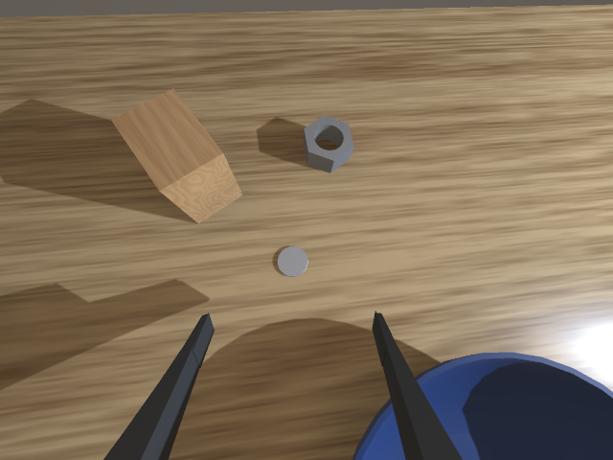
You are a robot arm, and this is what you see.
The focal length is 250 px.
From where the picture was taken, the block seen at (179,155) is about 15.0 cm away.
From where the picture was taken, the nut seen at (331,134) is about 22.3 cm away.
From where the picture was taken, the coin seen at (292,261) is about 19.8 cm away.
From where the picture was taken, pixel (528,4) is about 155.0 cm away.
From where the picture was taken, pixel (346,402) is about 17.5 cm away.
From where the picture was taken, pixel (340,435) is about 17.0 cm away.
